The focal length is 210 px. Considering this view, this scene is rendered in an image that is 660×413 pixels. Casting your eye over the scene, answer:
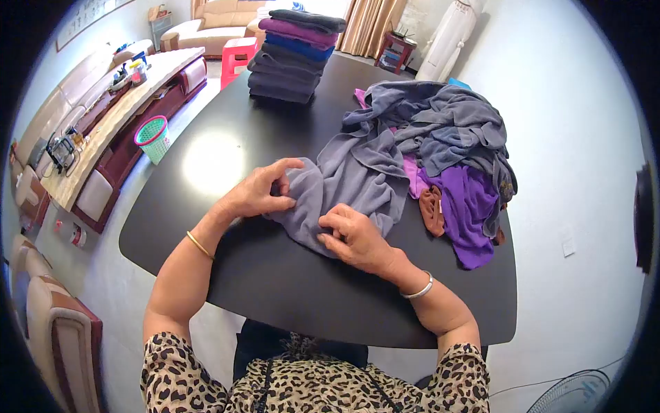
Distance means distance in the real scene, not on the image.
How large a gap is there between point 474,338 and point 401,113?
55.6 centimetres

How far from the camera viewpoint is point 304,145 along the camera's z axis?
0.77 meters

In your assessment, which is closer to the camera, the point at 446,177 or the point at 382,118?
the point at 446,177

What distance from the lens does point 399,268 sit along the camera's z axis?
0.29 meters

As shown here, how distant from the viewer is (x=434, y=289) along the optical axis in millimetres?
284

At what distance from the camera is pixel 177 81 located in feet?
3.79

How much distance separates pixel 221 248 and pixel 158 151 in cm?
122.2

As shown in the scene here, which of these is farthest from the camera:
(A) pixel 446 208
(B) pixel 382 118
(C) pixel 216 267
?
(B) pixel 382 118

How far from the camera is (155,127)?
1.02 metres

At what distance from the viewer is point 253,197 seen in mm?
289

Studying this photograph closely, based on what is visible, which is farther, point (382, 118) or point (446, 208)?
point (382, 118)

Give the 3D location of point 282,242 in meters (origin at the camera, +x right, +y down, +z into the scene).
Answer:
(-0.080, 0.060, 0.353)

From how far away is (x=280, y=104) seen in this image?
2.074ft

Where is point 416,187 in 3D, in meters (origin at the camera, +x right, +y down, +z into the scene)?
(0.200, -0.046, 0.462)

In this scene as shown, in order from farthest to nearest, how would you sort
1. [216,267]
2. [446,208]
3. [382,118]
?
[382,118]
[446,208]
[216,267]

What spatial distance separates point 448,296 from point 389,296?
101mm

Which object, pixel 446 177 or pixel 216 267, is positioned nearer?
pixel 216 267

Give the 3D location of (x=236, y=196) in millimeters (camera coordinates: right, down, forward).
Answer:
(-134, -16, 283)

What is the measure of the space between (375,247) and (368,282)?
0.09 metres

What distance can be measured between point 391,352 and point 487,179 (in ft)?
2.94

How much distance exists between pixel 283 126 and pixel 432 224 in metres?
0.56

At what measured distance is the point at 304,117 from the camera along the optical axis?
27.00 inches

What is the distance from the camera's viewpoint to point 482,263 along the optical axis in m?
0.40
